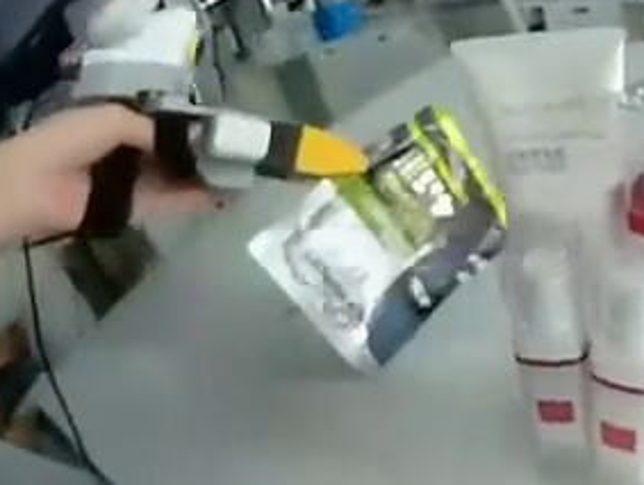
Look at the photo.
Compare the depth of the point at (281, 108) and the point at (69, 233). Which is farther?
The point at (281, 108).
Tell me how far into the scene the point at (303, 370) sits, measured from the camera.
0.342 meters.
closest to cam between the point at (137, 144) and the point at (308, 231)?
The point at (137, 144).
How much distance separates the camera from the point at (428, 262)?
0.308 meters.
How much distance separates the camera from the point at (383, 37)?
2.644 meters.
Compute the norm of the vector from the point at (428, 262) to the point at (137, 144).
0.196 meters.
